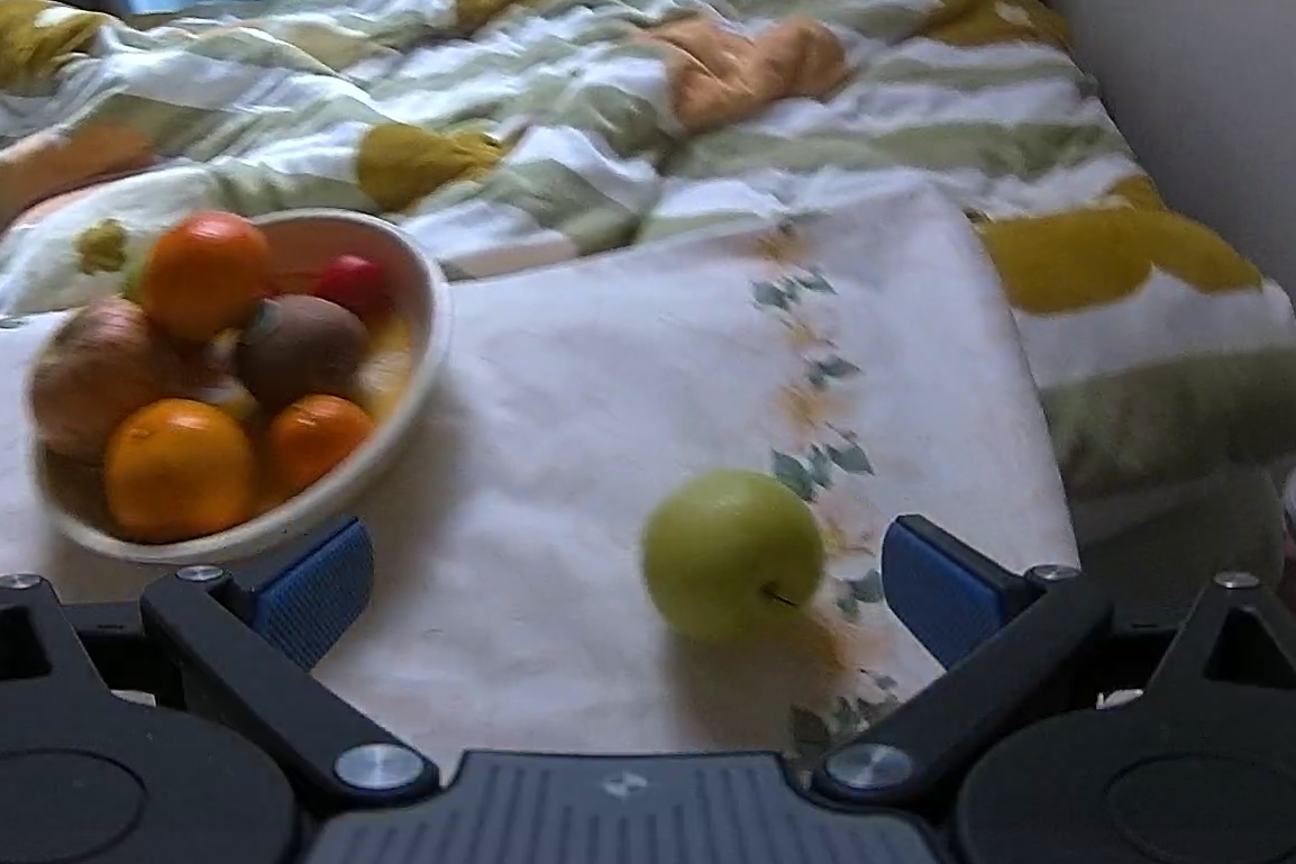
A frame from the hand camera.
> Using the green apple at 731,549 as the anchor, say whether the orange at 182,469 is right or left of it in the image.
Left
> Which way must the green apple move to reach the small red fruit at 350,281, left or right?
Left
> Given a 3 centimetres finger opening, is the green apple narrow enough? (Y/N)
N
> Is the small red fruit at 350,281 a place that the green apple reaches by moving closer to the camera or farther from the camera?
Farther
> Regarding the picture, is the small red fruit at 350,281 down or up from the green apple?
Up
